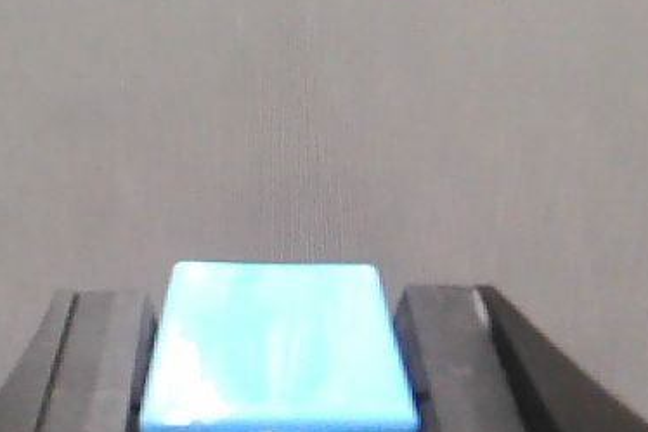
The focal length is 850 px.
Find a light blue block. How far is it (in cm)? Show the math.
Pixel: (269, 347)
Edge pixels: (148, 378), (415, 407)
Size in pixels = sqrt((415 - 148)^2 + (407 - 378)^2) = 269 px
Physical size ≈ 3.0 cm
Distance from the camera = focal length * physical size / size in pixels = 850 * 3.0 / 269 = 9.5 cm
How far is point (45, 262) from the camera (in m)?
0.384
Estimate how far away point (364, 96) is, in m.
0.447
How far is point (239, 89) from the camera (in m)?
0.453
